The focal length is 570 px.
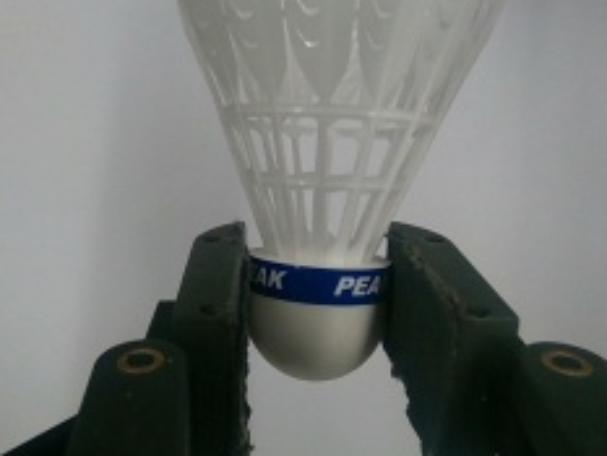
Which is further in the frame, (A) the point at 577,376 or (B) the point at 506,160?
(B) the point at 506,160

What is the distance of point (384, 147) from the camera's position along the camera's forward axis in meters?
0.077

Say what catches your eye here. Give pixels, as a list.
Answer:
- blue lettered band [316,280]

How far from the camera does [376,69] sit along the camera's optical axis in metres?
0.070

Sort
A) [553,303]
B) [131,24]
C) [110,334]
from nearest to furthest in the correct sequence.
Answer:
[553,303], [110,334], [131,24]

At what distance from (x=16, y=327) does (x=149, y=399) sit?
0.342 meters

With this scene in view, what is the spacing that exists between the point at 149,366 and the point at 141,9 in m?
0.361

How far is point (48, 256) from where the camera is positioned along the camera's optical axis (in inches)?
14.14

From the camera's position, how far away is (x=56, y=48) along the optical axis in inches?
15.13

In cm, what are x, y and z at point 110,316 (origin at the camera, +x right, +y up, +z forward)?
(-12.0, -5.5, 34.4)

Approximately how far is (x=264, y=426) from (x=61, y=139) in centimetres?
22.9

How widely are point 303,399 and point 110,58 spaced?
254mm

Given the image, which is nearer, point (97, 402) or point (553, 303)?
point (97, 402)

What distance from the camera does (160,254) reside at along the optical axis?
345mm

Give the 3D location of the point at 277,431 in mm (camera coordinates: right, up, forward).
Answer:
(-15, -114, 315)

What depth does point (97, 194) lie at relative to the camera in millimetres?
360

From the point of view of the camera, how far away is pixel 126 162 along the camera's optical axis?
0.360m

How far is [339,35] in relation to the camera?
6.7 centimetres
